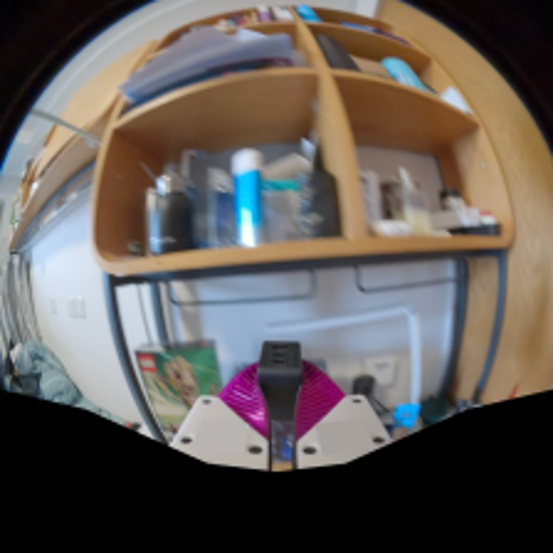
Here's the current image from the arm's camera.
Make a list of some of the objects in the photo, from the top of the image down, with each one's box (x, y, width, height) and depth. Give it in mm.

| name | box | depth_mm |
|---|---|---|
| black bottle | [299, 146, 42, 93] | 264 |
| light blue bottle | [232, 148, 32, 99] | 266 |
| black bottle | [146, 165, 49, 89] | 288 |
| clear pump bottle | [397, 168, 35, 67] | 262 |
| green book | [136, 341, 86, 98] | 389 |
| blue plastic object | [393, 402, 27, 28] | 345 |

